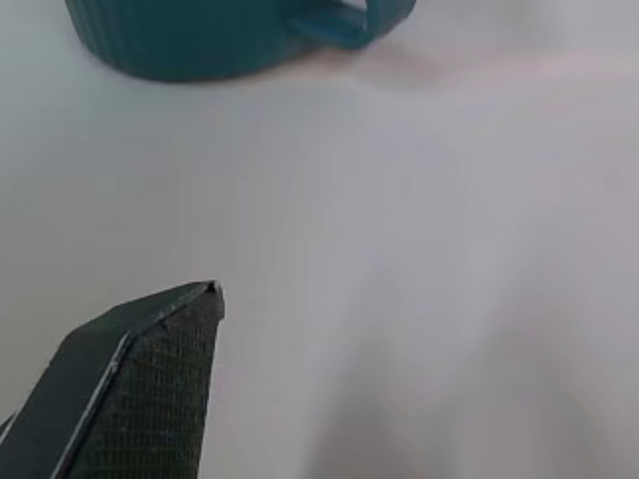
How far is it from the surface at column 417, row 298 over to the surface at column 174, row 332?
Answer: Approx. 0.083 m
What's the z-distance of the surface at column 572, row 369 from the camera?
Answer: Approx. 0.145 m
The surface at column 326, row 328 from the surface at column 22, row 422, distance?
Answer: Approx. 0.092 m
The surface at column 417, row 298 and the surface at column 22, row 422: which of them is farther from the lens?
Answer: The surface at column 417, row 298
